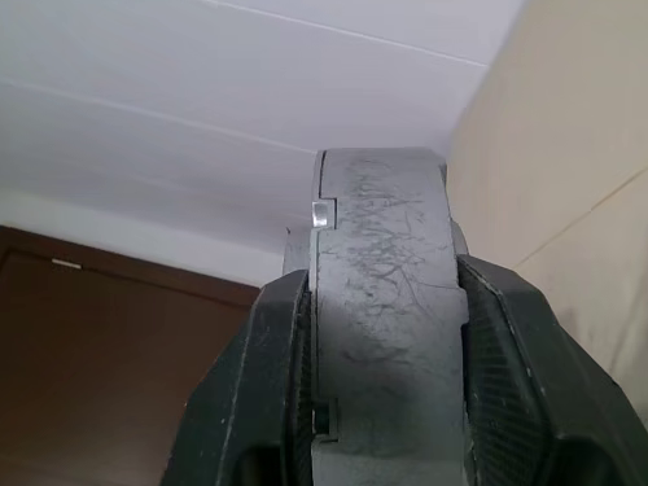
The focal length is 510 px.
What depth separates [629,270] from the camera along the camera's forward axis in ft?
0.873

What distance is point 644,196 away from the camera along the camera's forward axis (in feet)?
0.886

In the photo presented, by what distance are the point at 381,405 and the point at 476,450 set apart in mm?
18

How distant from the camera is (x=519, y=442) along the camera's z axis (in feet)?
0.214

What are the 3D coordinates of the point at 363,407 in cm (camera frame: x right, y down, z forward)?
(0.6, 2.7, 8.3)

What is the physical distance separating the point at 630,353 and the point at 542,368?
221mm

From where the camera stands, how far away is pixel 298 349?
70mm

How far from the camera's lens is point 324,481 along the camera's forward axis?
0.282 feet

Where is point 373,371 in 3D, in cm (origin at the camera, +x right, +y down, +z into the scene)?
(0.8, 2.1, 8.3)

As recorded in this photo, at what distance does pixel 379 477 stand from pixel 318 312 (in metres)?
0.029

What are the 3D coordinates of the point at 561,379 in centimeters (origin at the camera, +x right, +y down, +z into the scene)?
(3.0, 1.7, 6.3)

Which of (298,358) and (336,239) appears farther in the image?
(336,239)

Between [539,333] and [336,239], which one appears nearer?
[539,333]

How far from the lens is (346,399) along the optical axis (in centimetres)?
8.3

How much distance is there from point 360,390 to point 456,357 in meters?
0.016

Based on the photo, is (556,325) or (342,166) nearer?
(556,325)

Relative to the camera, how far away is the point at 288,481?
0.061 m

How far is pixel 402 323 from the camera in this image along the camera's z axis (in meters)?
0.084

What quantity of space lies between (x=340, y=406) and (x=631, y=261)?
0.244m

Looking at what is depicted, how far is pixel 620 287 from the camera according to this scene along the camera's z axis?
10.64 inches

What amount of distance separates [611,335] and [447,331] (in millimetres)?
227
